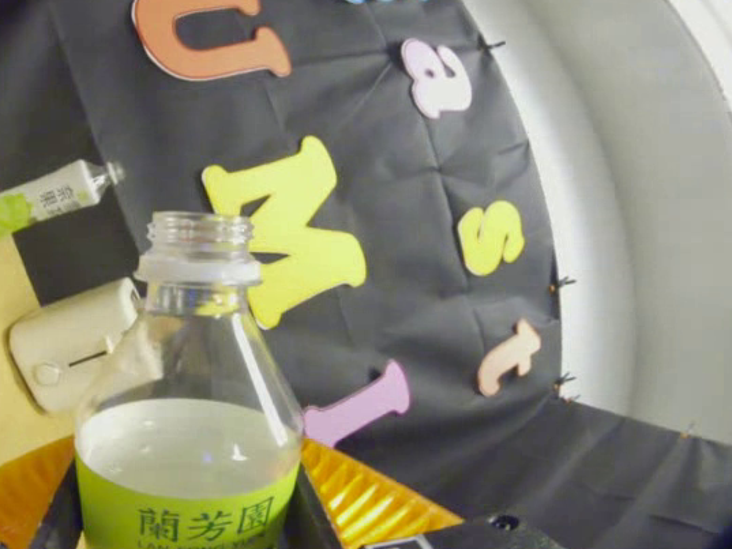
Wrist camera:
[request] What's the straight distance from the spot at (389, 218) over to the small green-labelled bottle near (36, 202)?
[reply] About 73.1 cm.
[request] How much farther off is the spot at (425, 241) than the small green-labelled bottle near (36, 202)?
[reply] About 64.6 cm.
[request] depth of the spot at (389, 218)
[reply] About 98.7 cm.
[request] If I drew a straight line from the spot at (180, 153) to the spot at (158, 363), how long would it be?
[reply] About 72.4 cm.
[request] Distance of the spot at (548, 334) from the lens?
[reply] About 137.7 cm.
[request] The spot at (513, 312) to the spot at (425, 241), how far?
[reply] About 43.3 cm.
